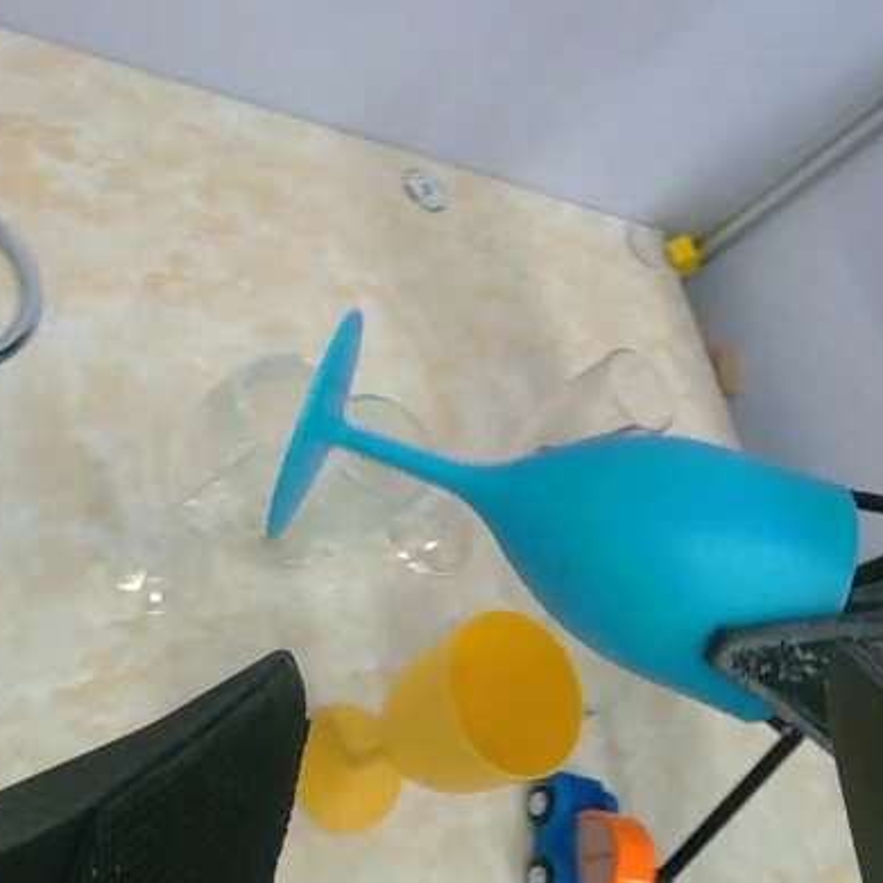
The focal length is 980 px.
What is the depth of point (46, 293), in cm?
56.3
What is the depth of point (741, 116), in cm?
93.5
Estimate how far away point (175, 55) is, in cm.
67.5
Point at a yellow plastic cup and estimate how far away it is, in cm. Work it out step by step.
Location: (487, 696)
Endpoints: (385, 744), (573, 672)
Span in pixels = √((573 − 385)² + (744 − 672)²) = 201 px
Actual span ≈ 10.2 cm
Distance = focal length × actual span / span in pixels = 980 × 10.2 / 201 = 49.7 cm
